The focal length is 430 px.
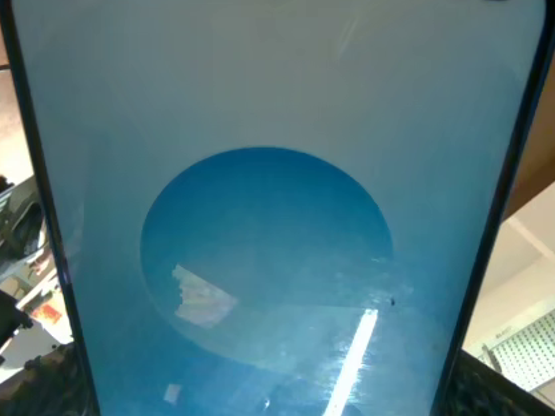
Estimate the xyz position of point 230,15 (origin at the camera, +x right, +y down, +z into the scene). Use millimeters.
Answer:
(-7, -28, 64)

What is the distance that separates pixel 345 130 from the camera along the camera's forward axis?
7.1 centimetres

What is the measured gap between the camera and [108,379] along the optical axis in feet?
0.298

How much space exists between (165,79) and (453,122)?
0.046 meters

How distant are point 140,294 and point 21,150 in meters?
0.652

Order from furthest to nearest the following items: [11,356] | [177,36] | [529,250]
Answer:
[529,250]
[11,356]
[177,36]

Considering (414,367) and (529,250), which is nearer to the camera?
(414,367)

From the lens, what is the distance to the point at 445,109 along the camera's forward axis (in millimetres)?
69

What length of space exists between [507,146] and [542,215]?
10.011 feet

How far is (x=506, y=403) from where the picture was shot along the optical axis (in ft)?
0.232

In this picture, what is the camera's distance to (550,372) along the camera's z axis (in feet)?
9.348

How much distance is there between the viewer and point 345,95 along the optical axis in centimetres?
6.8

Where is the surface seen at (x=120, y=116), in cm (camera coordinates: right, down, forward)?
(-2.5, -1.5, 7.0)

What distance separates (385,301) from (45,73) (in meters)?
0.071

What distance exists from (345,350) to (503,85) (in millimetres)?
57

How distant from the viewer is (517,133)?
0.070m

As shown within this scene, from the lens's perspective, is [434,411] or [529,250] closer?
[434,411]

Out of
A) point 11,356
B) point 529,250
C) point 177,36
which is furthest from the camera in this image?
point 529,250

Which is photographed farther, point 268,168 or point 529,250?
point 529,250

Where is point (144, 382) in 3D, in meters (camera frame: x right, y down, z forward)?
(-0.028, 0.037, 0.091)

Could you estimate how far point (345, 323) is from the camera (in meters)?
0.086

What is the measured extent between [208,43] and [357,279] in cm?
4.9

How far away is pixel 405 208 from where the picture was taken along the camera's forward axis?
0.251ft
